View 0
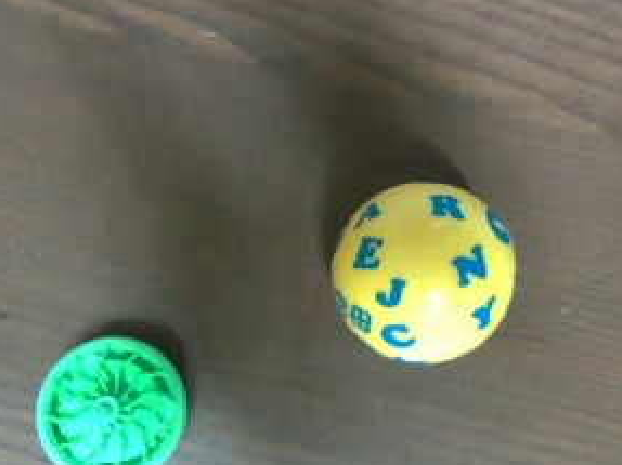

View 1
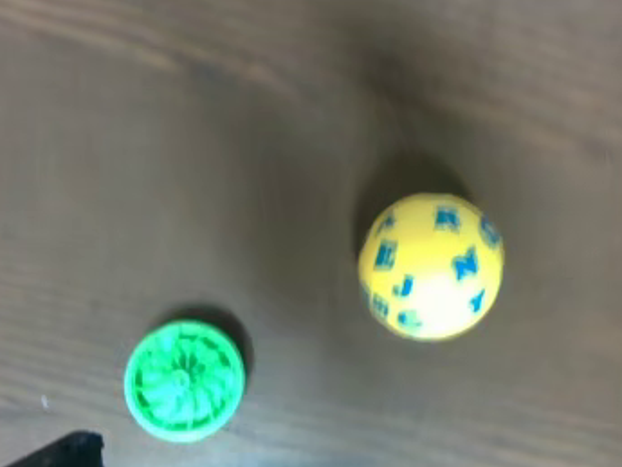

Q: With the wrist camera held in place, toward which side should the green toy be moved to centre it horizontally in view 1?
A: Right
